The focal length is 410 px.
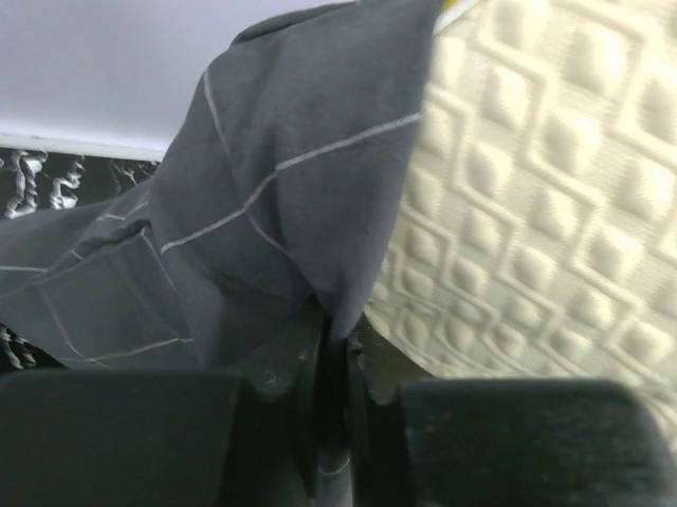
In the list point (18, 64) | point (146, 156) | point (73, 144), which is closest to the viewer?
point (18, 64)

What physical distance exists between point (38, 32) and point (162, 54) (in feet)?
0.380

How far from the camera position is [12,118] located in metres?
0.475

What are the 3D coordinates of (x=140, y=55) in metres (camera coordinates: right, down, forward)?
(-0.228, -0.231, 0.465)

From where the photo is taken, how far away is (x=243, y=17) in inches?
18.49

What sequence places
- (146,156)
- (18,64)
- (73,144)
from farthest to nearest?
(146,156) → (73,144) → (18,64)

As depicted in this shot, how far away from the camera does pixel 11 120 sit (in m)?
0.476

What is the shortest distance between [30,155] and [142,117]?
13.5cm

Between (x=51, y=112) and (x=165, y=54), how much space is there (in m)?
0.155

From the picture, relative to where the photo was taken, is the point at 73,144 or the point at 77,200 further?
the point at 73,144

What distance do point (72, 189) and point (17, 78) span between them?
4.91 inches

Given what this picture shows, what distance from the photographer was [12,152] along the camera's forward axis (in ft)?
1.543

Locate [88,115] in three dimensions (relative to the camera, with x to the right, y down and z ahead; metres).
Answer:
(-0.311, -0.176, 0.504)

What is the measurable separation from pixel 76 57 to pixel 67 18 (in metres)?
0.042

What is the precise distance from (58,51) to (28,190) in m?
0.155

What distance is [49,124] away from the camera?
0.496 metres

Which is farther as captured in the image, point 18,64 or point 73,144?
point 73,144

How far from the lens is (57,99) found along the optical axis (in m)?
0.475

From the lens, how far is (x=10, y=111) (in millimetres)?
468

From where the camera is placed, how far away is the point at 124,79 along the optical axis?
483mm

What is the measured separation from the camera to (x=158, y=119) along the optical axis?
54.4 centimetres

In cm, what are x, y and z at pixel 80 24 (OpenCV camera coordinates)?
(-26.5, -23.8, 41.7)
